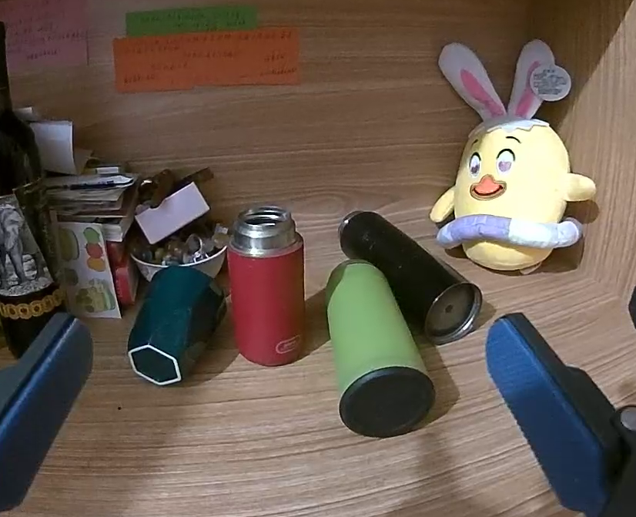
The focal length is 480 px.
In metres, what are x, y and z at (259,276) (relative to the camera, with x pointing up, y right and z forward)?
(-0.014, -0.044, 0.353)

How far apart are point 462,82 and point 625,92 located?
0.665 ft

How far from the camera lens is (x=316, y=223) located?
23.00 inches

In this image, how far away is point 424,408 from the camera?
31.0 centimetres

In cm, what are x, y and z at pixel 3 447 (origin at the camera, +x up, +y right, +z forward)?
(-3.6, -5.4, 6.5)

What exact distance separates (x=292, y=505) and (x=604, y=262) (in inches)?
17.01

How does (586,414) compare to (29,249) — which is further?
(29,249)

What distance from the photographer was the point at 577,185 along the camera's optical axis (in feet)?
1.44

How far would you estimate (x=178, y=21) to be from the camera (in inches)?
17.40

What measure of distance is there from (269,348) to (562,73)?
455 mm

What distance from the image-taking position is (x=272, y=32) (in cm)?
47.2

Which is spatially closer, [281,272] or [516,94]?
[281,272]

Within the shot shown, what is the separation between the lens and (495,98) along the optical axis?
525 millimetres

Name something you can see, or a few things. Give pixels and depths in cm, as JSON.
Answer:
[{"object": "wine bottle", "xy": [3, 210], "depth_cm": 30.2}, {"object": "dark teal cup", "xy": [172, 324], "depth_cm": 35.3}, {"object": "wooden desk", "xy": [291, 495], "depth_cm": 27.3}, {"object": "red cup", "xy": [267, 289], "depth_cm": 35.8}, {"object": "yellow chick plush", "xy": [508, 202], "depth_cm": 47.5}, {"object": "black cup", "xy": [410, 273], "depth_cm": 43.0}]

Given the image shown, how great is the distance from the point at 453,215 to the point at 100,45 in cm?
47.8

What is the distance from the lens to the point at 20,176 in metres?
0.31

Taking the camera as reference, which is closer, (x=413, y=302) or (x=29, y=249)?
(x=29, y=249)

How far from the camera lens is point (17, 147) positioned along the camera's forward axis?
30.4 centimetres
